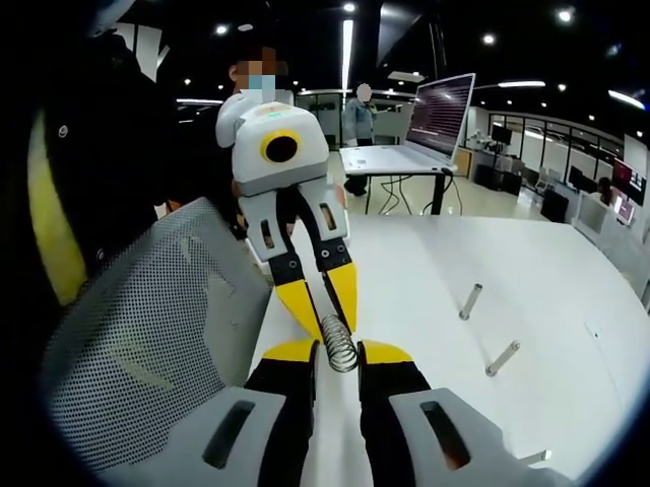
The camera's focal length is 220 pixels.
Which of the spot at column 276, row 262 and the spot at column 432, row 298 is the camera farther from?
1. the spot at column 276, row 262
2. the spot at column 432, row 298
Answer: 2
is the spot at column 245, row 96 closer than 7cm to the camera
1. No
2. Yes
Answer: 1
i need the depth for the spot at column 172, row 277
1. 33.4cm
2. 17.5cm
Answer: 2
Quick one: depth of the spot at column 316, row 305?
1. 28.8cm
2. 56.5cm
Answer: 1
